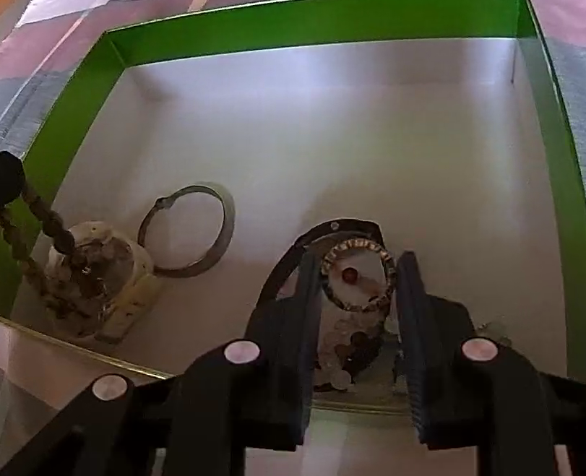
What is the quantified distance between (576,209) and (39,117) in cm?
42.9

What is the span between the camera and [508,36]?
8.20 inches

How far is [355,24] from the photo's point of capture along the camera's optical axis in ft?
0.745

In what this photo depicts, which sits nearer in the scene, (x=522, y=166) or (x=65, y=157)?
(x=522, y=166)

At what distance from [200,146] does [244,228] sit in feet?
0.245

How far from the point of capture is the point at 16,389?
23.5 centimetres

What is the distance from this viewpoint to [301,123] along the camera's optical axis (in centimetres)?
26.8

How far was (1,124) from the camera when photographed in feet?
1.282

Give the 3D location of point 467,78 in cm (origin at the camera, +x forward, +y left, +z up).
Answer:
(24.2, -10.5, 9.5)

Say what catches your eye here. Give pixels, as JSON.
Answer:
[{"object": "ring bracelet", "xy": [357, 269]}, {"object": "bead string", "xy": [64, 241]}]

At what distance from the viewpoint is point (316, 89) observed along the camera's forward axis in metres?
0.277

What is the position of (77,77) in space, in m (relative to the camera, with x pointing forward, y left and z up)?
(0.252, 0.144, 0.096)

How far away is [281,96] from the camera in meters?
0.285

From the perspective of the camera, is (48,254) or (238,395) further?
(48,254)

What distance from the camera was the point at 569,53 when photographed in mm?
237

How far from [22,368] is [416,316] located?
260 millimetres

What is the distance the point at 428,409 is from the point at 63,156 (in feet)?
0.843

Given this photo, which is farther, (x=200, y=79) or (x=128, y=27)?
(x=200, y=79)
